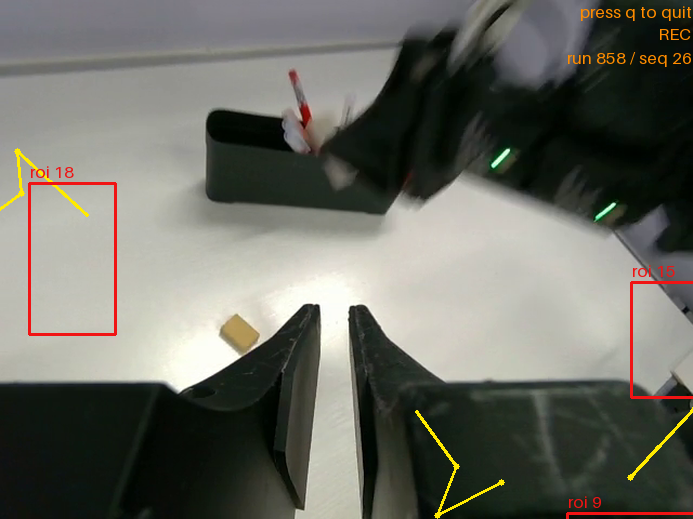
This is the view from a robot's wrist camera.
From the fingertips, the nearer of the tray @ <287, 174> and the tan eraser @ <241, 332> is the tan eraser.
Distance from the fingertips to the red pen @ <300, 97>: 35.0 centimetres.
